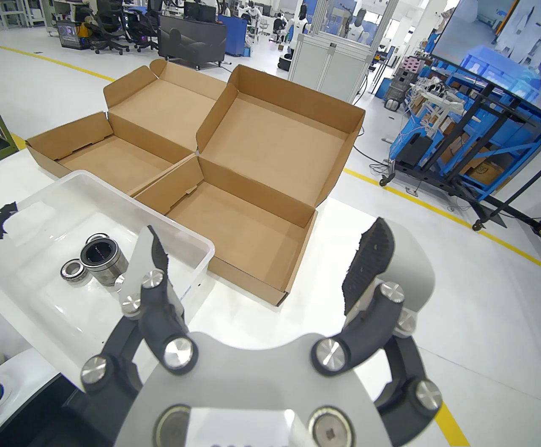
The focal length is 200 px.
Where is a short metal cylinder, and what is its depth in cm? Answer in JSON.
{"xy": [102, 256], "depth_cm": 31.2}
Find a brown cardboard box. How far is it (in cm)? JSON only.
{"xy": [87, 143], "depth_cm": 51.4}
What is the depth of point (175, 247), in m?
0.363
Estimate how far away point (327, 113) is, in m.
0.459
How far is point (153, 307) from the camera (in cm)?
7.3
